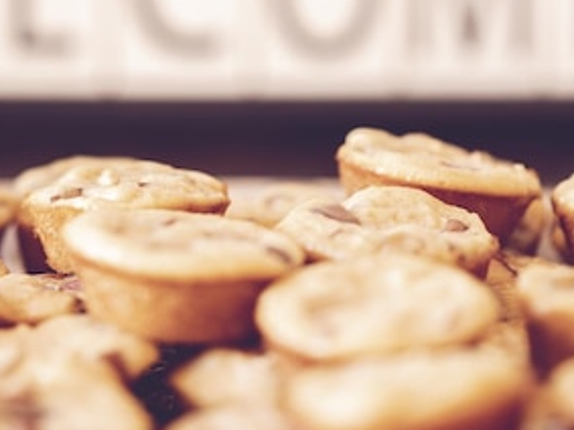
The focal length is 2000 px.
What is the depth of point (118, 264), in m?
0.409
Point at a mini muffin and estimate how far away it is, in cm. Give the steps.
Pixel: (374, 307)
Edge pixels: (256, 315), (497, 301)
Size in pixels = sqrt((497 - 256)**2 + (315 - 301)**2) = 241 px
True size ~ 4.7 cm
Distance = focal length * true size / size in pixels = 2000 * 4.7 / 241 = 39.0 cm
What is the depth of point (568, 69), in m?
0.732
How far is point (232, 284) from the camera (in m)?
0.407
